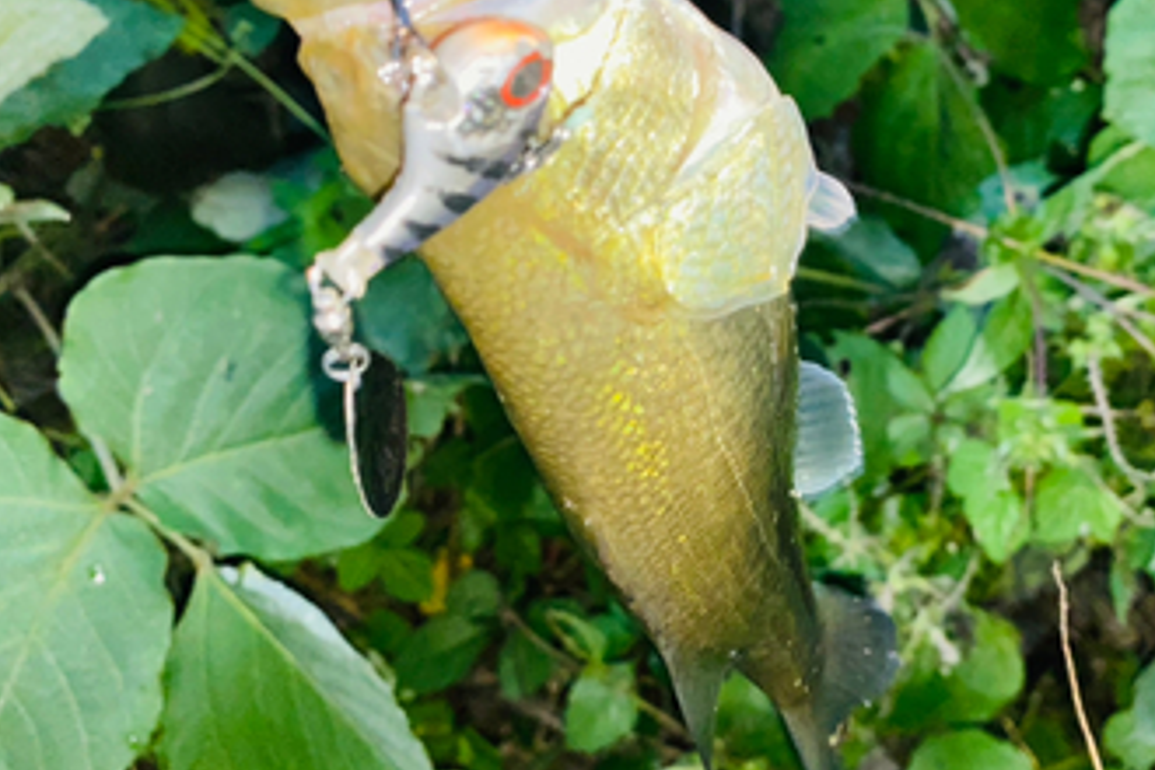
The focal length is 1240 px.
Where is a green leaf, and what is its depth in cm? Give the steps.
Pixel: (215, 404)
Edge pixels: (110, 271), (327, 551)
Size in pixels = sqrt((327 - 110)^2 + (551 - 271)^2) = 354 px
Real size ≈ 8.4 cm
Depth = focal length * real size / size in pixels = 1240 * 8.4 / 354 = 29.4 cm
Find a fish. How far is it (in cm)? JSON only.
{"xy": [631, 274], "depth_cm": 19.9}
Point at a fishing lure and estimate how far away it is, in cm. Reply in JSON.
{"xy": [432, 194], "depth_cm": 16.9}
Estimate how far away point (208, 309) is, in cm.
28.9
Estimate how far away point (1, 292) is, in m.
0.331
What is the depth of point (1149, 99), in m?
0.311
